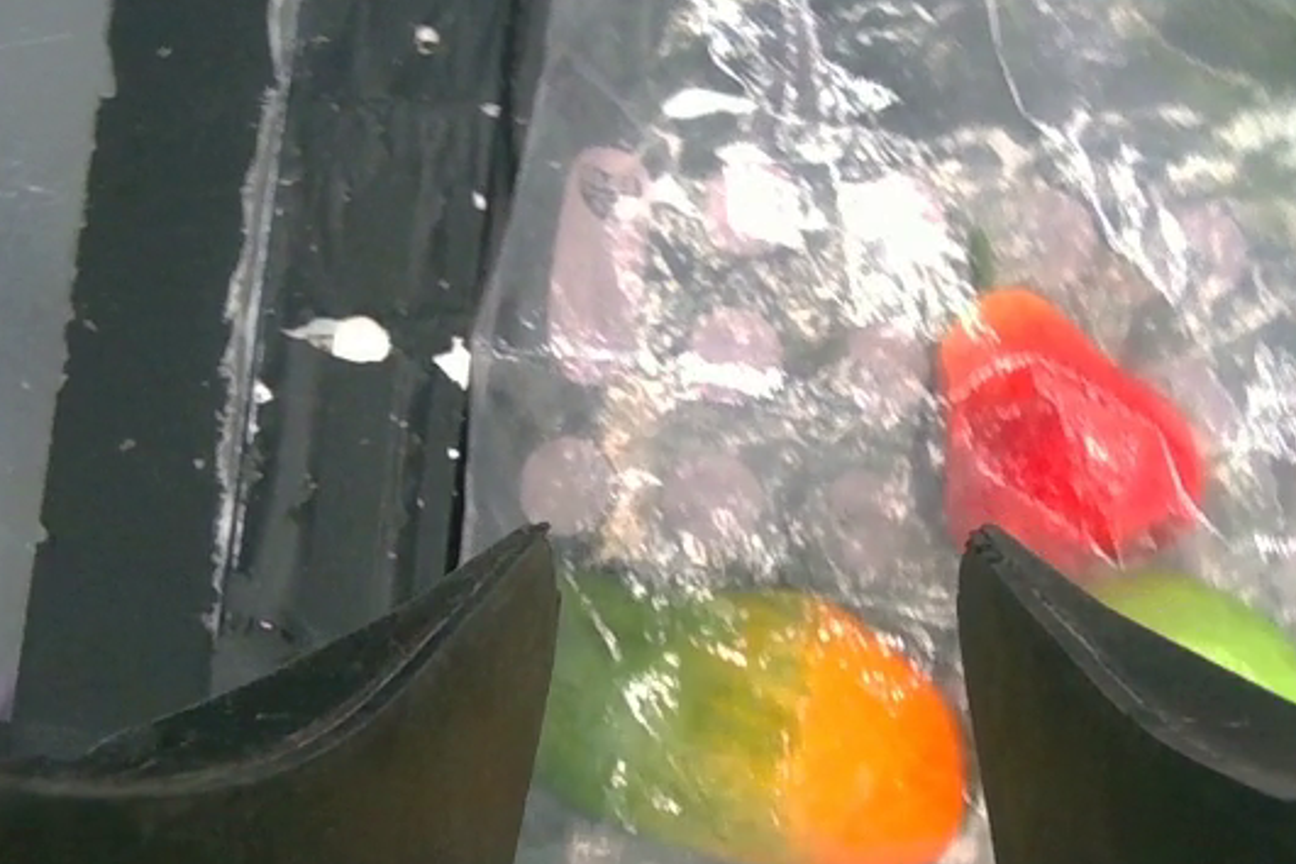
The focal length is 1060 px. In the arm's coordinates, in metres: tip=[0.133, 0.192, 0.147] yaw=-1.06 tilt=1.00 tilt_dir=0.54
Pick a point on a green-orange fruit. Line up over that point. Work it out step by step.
Green-orange fruit: pixel (748, 728)
Where the gripper would land: (779, 543)
Error right in the picture ≈ -0.005 m
Error up in the picture ≈ -0.040 m
Picture right, in the arm's axes = (cos(yaw), sin(yaw)) = (cos(-1.06), sin(-1.06)) = (0.489, -0.872)
Picture up, in the arm's axes = (-sin(yaw), cos(yaw)) = (0.872, 0.489)
Move = error right × picture right + error up × picture up = -0.005 × (0.489, -0.872) + (-0.040) × (0.872, 0.489) = (-0.037, -0.015) m
Target = tip + move = (0.133, 0.192) + (-0.037, -0.015) = (0.096, 0.177) m
Distance to move = √((-0.037)² + (-0.015)²) = 0.040 m
Already lined up (within 0.02 m)? 0.040 ≥ 0.02, so no
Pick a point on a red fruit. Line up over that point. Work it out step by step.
Red fruit: pixel (1072, 445)
Where the gripper would land: (779, 543)
Error right in the picture ≈ 0.065 m
Error up in the picture ≈ 0.021 m
Picture right, in the arm's axes = (cos(yaw), sin(yaw)) = (cos(-1.06), sin(-1.06)) = (0.489, -0.872)
Picture up, in the arm's axes = (-sin(yaw), cos(yaw)) = (0.872, 0.489)
Move = error right × picture right + error up × picture up = 0.065 × (0.489, -0.872) + 0.021 × (0.872, 0.489) = (0.050, -0.046) m
Target = tip + move = (0.133, 0.192) + (0.050, -0.046) = (0.183, 0.146) m
Distance to move = √(0.050² + (-0.046)²) = 0.068 m
Already lined up (within 0.02 m)? 0.068 ≥ 0.02, so no
